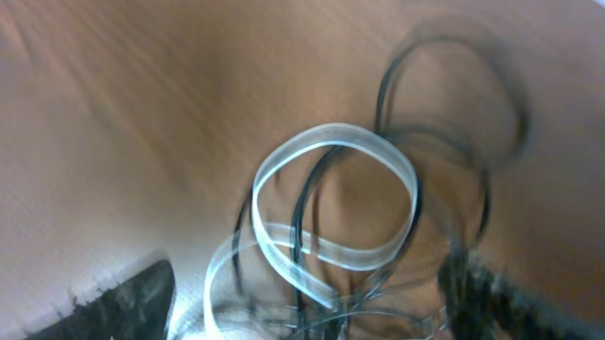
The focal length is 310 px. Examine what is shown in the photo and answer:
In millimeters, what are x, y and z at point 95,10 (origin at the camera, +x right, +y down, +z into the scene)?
(-178, -136, 260)

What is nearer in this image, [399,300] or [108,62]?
[399,300]

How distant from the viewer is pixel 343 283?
23.0 centimetres

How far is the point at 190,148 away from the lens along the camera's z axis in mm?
243

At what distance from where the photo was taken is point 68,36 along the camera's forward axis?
10.08 inches

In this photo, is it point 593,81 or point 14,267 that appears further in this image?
point 593,81

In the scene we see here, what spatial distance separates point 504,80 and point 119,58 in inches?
12.67

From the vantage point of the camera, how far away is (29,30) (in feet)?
0.840

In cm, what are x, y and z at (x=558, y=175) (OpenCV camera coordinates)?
(20.5, 0.4, 24.8)

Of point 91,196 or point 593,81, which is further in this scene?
point 593,81

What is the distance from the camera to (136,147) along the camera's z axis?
0.794 ft

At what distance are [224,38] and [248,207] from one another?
14.3cm

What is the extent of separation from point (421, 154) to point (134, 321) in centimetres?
22.7

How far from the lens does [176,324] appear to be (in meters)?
0.222

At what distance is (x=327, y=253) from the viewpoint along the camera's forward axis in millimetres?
233

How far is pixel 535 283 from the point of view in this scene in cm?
23.4

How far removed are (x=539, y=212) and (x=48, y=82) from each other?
408 millimetres

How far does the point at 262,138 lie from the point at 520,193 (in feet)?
0.683

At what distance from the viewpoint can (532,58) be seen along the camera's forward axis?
263mm

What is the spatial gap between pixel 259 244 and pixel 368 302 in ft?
0.297

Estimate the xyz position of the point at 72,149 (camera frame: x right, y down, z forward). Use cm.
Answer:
(-18.2, -1.6, 24.1)
